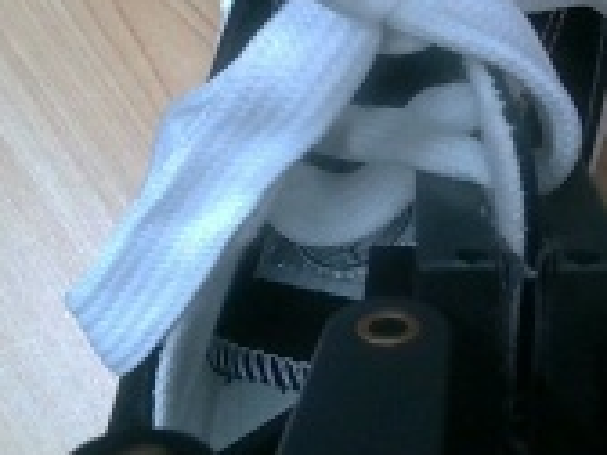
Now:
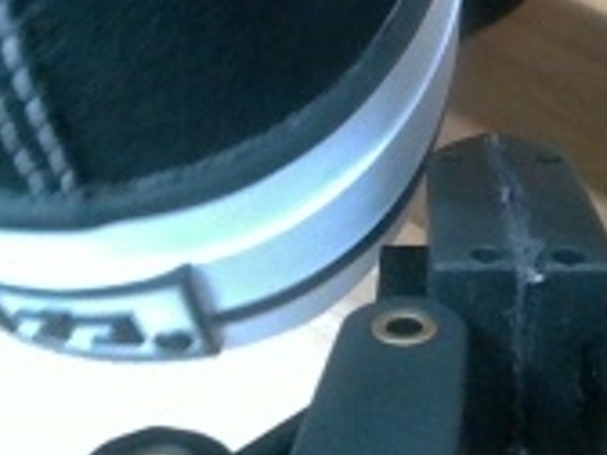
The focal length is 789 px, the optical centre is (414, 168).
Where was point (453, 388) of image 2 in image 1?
on the gripper
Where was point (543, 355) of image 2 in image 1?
moved
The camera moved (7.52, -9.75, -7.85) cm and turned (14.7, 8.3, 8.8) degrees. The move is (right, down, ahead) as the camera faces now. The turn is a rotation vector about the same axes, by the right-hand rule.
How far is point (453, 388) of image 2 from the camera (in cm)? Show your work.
Match in image 1: it moves with the camera, so can't triangulate
Depth ≈ 6.5 cm
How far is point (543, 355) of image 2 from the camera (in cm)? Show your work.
Match in image 1: it moved, so can't triangulate
Depth ≈ 8.1 cm
